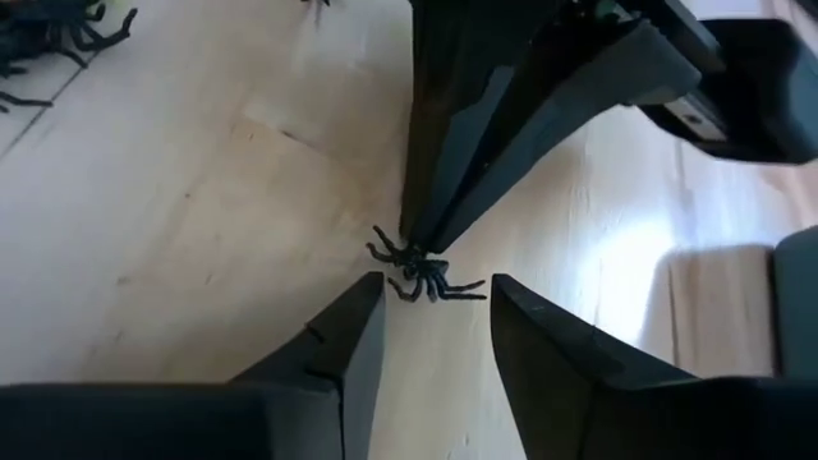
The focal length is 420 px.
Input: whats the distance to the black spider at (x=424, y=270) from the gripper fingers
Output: approx. 1.0 centimetres
